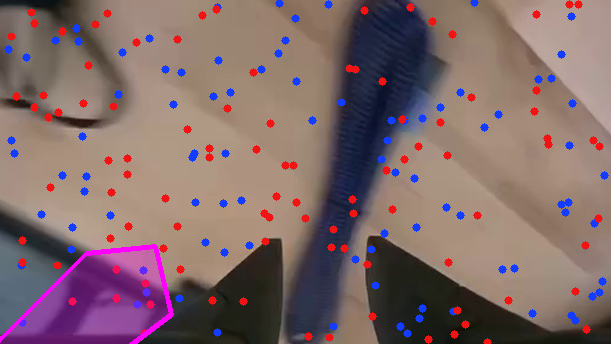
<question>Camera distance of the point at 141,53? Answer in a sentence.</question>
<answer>Its depth is about 143 millimeters.</answer>
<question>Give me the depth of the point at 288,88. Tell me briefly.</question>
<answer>148 millimeters, roughly.</answer>
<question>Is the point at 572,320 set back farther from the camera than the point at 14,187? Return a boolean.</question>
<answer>True</answer>
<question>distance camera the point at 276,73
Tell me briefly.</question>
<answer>Somewhere near 145 millimeters.</answer>
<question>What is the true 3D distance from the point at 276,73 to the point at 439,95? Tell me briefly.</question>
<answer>Somewhere around 61 millimeters.</answer>
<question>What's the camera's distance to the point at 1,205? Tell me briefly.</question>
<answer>Estimated at 182 millimeters.</answer>
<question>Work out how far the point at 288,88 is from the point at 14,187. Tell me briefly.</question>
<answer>Straight line: 140 millimeters.</answer>
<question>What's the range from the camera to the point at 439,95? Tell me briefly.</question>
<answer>Around 147 millimeters.</answer>
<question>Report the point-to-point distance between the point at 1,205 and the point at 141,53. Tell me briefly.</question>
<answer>~114 millimeters</answer>
